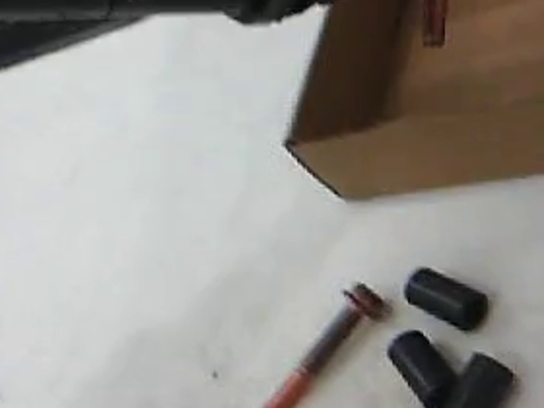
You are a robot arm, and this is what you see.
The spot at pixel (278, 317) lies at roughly 45.1 cm from the camera.
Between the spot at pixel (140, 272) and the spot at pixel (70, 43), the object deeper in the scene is the spot at pixel (70, 43).
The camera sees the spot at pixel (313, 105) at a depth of 45.4 cm.
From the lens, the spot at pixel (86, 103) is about 68.8 cm away.
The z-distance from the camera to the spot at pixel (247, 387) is 43.9 cm.
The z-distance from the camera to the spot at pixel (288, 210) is 49.1 cm.
